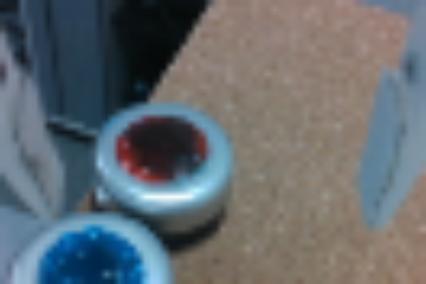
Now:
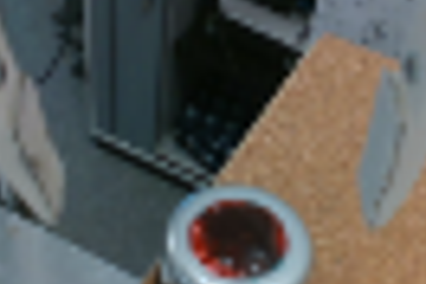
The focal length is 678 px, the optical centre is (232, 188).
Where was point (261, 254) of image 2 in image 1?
[185, 161]
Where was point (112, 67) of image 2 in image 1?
[54, 47]
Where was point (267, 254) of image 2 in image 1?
[191, 161]
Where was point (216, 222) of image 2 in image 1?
[142, 136]
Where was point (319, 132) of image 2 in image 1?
[239, 56]
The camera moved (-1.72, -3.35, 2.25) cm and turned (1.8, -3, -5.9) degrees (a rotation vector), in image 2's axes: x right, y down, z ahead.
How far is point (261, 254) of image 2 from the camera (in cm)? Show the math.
In image 1: (185, 161)
Lens distortion: small
Without the rotation = (185, 161) rotated by (-1.8, 3, 5.9) degrees = (222, 179)
Parallax in y = 179 - 254 = -75 px
Pixels from centre = 179 - 188 = -9 px
Depth = (focal length * move down - pixels from centre * move ahead) / parallax = (678 * (-3.35) - (-9) * 2.25) / (-75) = (-2271.3 - (-20.25)) / (-75) = -2251.05 / (-75) = 30.0 cm
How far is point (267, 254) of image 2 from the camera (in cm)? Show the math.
In image 1: (191, 161)
Lens distortion: small
Without the rotation = (191, 161) rotated by (-1.8, 3, 5.9) degrees = (228, 180)
Parallax in y = 180 - 254 = -74 px
Pixels from centre = 180 - 188 = -8 px
Depth = (focal length * move down - pixels from centre * move ahead) / parallax = (678 * (-3.35) - (-8) * 2.25) / (-74) = (-2271.3 - (-18)) / (-74) = -2253.3 / (-74) = 30.5 cm
